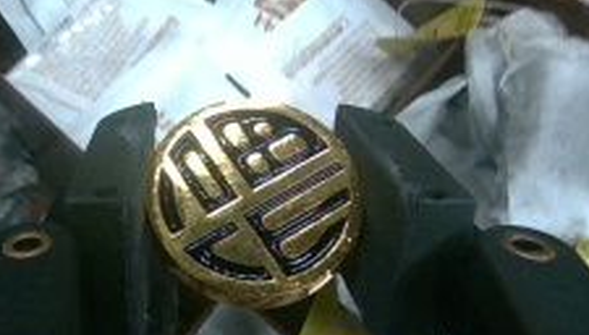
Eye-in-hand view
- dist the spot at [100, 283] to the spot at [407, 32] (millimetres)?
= 158
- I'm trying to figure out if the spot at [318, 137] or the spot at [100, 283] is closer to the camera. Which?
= spot at [100, 283]
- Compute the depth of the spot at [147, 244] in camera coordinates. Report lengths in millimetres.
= 86
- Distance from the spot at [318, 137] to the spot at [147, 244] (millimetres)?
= 33
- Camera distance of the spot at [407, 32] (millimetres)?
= 205
